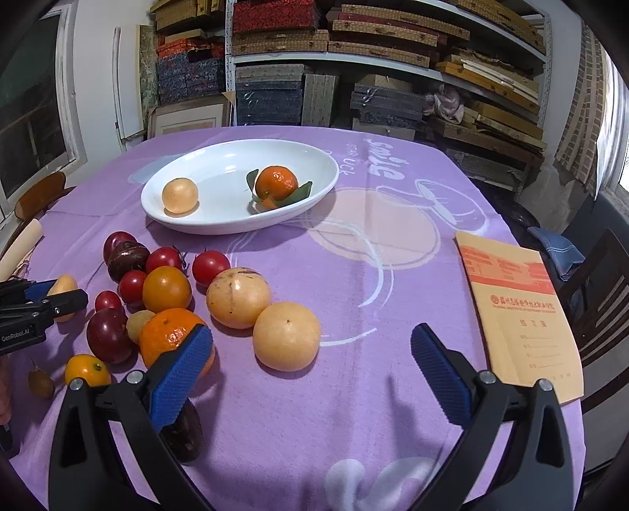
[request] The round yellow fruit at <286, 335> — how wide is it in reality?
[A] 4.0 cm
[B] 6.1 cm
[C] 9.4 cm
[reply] A
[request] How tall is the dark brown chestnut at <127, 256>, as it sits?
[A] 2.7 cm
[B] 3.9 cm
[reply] B
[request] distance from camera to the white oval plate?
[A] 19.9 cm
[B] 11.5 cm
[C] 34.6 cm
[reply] C
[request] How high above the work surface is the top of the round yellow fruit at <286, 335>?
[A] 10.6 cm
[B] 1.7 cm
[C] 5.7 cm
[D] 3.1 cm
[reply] D
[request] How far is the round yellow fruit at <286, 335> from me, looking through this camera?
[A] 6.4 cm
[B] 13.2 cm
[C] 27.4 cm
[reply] B
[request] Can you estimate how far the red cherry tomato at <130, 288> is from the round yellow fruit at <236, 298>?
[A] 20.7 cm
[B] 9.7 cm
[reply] B
